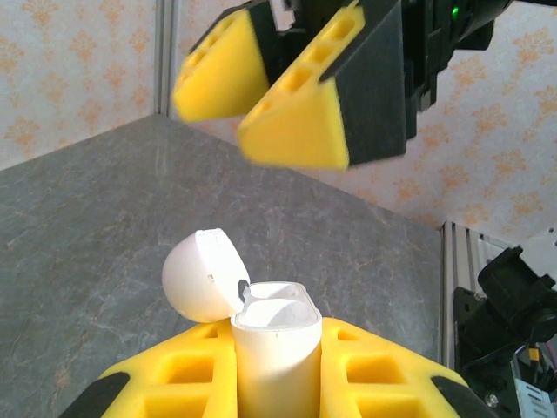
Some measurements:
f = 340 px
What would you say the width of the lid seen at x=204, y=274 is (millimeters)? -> 20 mm.
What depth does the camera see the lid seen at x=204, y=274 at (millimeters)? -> 71 mm.
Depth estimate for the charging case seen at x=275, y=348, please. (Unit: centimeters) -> 6.9 cm.
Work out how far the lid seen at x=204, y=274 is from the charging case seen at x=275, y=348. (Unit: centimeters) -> 2.1 cm.
